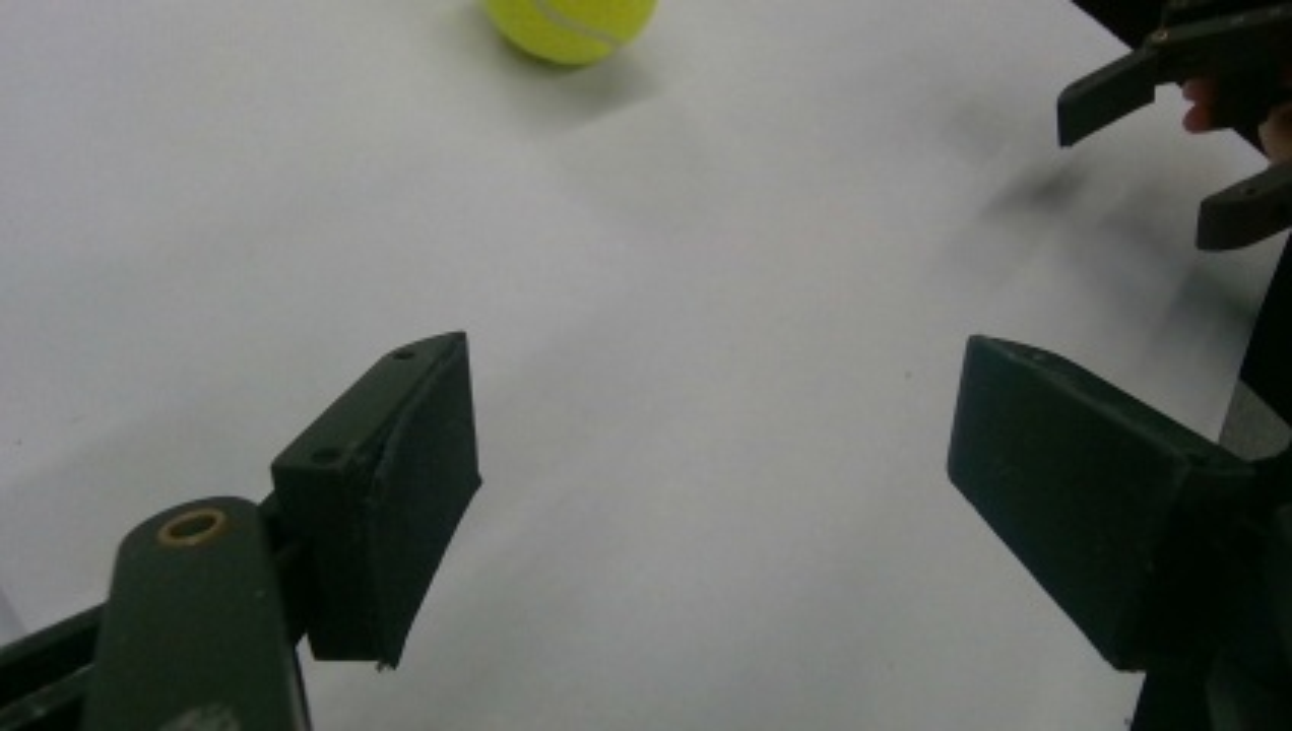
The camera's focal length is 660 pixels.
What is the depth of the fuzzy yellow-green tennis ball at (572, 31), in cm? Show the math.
Real size ~ 4.6 cm
Endpoints: (501, 31), (638, 31)
Size in pixels = 638 - 501 = 137 px
Depth = focal length * real size / size in pixels = 660 * 4.6 / 137 = 22.2 cm
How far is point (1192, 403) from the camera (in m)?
0.28
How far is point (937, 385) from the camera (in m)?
0.24
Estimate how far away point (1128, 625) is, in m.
0.07
